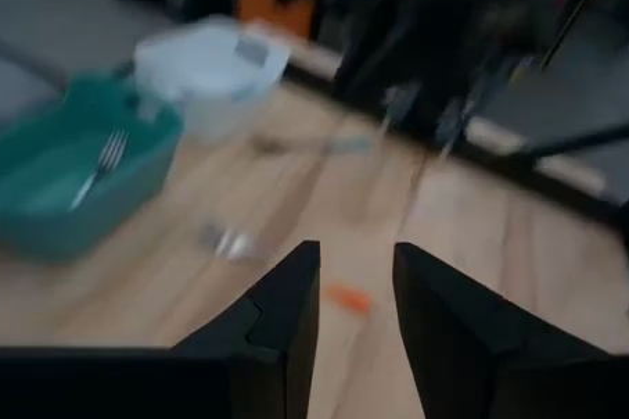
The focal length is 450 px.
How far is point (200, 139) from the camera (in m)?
0.580
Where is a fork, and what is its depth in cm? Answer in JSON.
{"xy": [115, 147], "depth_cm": 50.7}
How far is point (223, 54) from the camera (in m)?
0.705
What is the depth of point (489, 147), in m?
0.763
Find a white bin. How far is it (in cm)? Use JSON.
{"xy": [211, 65], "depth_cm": 70.5}
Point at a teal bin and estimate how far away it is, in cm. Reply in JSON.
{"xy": [10, 175], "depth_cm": 44.0}
